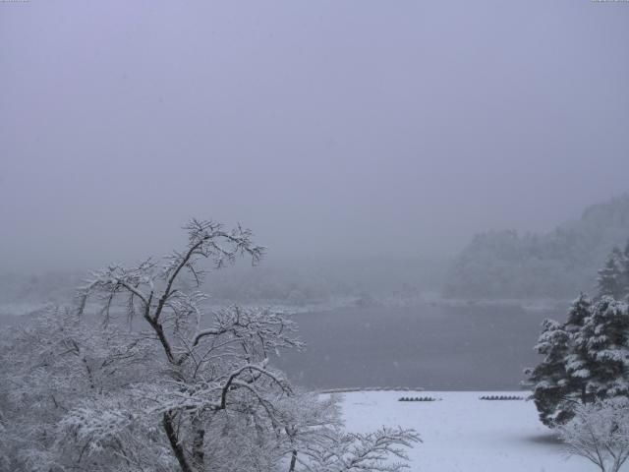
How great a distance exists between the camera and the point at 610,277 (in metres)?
41.9

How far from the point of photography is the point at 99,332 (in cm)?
838

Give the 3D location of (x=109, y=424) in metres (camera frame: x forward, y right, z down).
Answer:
(4.27, -1.68, 1.55)

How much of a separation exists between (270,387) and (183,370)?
117 cm

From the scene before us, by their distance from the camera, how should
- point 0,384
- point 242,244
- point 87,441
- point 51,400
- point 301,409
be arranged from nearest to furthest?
1. point 87,441
2. point 242,244
3. point 301,409
4. point 51,400
5. point 0,384

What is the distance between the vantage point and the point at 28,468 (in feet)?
33.8

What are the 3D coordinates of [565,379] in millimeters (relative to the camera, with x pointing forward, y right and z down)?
(20312, 9832, 5599)

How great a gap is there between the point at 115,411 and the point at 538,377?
20.6 m

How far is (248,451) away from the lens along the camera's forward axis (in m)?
5.65

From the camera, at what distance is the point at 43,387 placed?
9906 mm

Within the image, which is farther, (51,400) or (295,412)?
(51,400)

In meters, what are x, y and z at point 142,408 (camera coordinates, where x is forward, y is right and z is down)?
(4.62, -1.54, 1.54)

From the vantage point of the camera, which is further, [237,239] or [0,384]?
[0,384]

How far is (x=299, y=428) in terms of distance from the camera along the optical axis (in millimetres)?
5777

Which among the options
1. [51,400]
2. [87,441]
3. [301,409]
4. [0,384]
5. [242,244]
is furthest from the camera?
[0,384]

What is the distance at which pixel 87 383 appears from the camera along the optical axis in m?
7.06

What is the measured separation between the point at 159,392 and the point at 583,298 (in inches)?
802

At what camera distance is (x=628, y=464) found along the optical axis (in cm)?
1581

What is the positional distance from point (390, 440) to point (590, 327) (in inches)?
666

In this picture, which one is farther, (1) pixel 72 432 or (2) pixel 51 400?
(2) pixel 51 400

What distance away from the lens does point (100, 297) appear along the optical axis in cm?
559

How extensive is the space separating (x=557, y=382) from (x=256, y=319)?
18497mm

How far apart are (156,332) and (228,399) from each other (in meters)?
1.25
